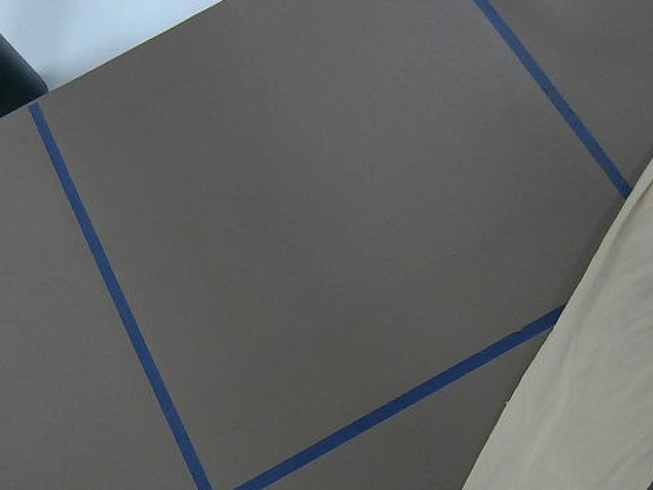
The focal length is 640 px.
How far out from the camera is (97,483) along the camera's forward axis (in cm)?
48.4

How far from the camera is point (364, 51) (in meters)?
0.580

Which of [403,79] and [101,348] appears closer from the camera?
[101,348]

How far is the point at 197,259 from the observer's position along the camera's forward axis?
534 millimetres

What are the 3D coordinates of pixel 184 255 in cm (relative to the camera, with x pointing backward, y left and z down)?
(-53.6, 11.9, 0.9)

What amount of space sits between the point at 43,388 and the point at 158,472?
0.391 ft

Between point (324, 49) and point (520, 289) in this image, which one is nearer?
point (520, 289)

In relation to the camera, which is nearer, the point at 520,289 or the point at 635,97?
the point at 520,289

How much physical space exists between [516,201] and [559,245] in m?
0.049

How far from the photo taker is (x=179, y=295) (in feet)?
1.725

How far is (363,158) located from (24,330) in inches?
12.51

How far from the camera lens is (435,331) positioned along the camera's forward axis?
0.498 metres

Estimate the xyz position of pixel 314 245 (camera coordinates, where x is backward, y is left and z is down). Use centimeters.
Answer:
(-52.9, 1.0, 0.1)

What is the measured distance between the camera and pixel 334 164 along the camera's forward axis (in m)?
0.550

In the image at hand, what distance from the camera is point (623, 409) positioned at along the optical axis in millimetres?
465

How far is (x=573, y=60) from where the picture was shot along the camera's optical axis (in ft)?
1.833

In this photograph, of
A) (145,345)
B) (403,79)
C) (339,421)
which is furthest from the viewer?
(403,79)

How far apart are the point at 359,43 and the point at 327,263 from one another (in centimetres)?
20.6

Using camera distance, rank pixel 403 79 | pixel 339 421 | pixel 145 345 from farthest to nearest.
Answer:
1. pixel 403 79
2. pixel 145 345
3. pixel 339 421

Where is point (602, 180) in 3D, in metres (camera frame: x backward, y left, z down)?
(-0.523, -0.221, -0.051)

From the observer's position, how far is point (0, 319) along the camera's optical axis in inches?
21.00

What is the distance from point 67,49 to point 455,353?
52.9 centimetres

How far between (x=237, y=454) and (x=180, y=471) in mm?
45
